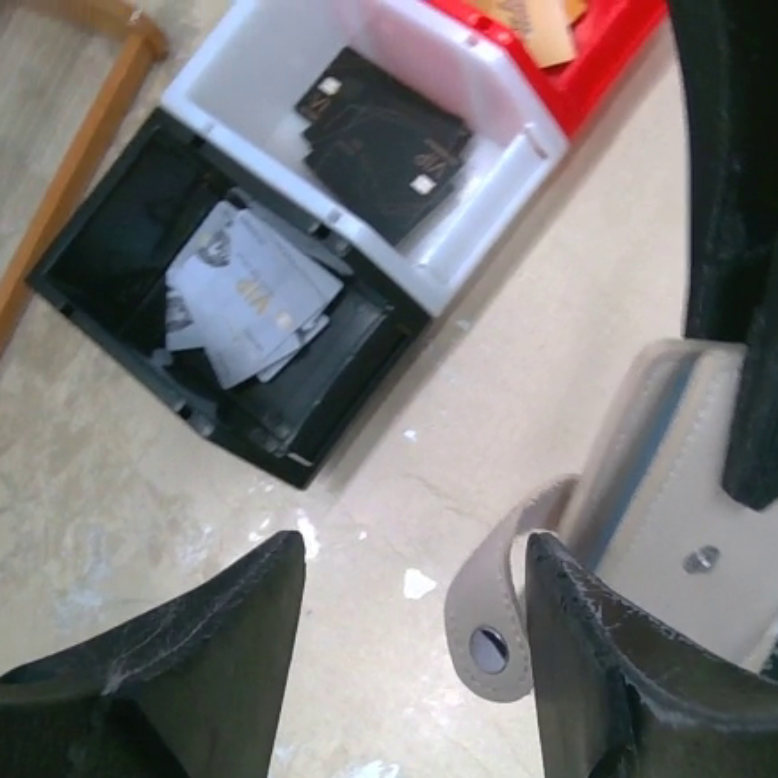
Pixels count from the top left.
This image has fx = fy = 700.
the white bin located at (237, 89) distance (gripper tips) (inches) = 13.7
